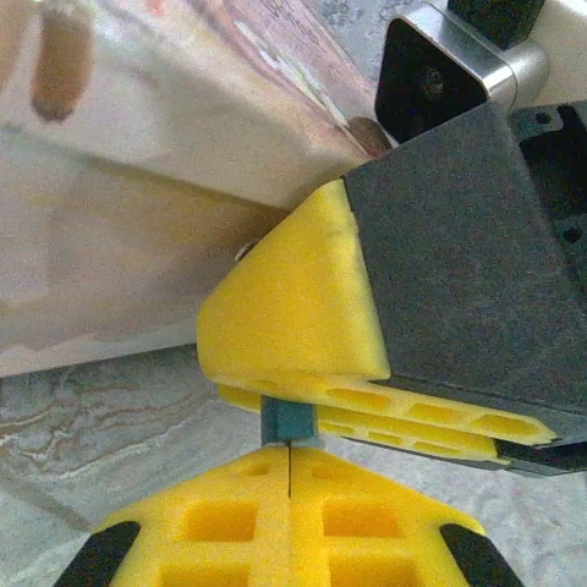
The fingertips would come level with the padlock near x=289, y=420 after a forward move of 0.5 cm.
